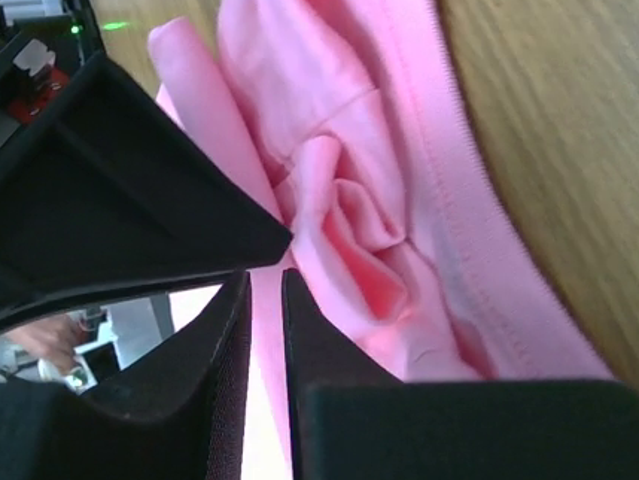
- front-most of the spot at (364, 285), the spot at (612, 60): The spot at (612, 60).
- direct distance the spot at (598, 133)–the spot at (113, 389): 9 centimetres.
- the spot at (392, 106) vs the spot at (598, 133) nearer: The spot at (598, 133).
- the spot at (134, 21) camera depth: 37 centimetres.
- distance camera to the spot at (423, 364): 16 centimetres.
